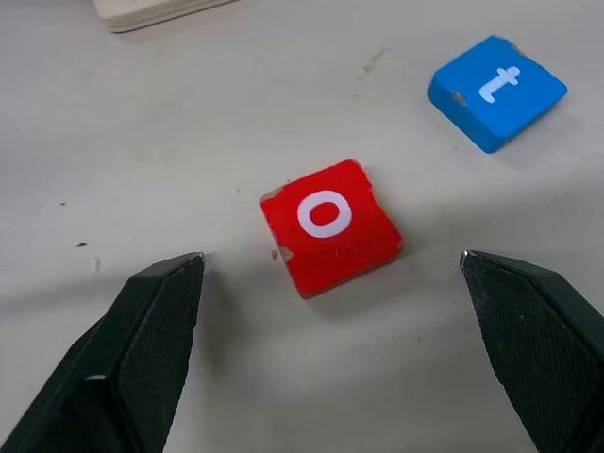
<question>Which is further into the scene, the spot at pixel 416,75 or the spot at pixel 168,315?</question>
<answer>The spot at pixel 416,75.</answer>
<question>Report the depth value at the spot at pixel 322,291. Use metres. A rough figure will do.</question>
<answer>Close to 0.10 meters.</answer>
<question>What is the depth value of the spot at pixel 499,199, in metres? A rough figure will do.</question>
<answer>The spot at pixel 499,199 sits about 0.11 meters away.</answer>
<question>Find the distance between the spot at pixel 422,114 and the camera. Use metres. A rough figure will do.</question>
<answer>Its depth is about 0.12 meters.</answer>
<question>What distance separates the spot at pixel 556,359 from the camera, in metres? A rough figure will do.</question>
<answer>Maybe 0.06 meters.</answer>
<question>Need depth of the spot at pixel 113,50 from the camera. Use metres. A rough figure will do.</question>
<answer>It's about 0.13 meters away.</answer>
